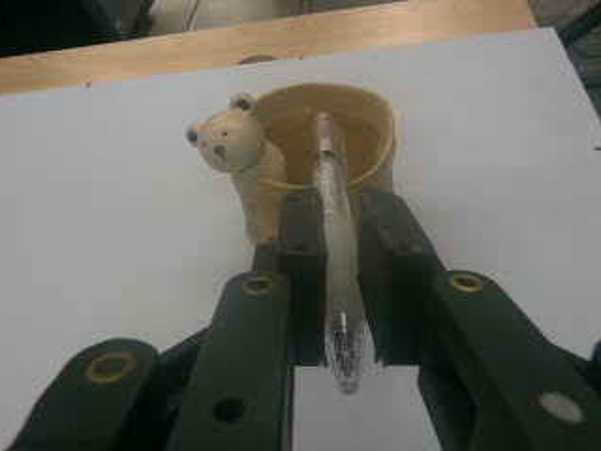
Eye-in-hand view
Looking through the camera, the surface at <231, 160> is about 163 mm away.
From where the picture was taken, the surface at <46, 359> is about 233 mm away.
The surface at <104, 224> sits 283 mm from the camera.
